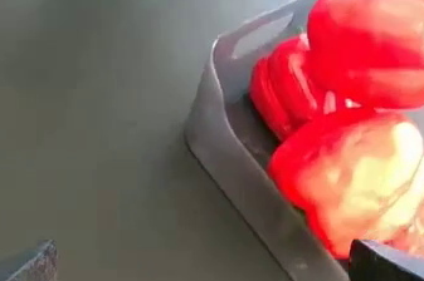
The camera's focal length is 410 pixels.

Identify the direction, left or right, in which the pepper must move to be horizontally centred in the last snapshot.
left

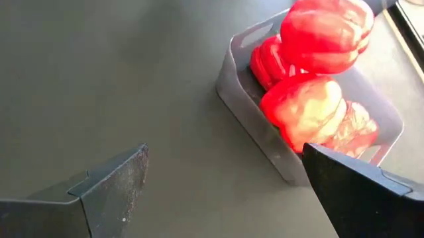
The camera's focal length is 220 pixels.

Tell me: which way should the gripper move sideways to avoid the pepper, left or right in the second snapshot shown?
left

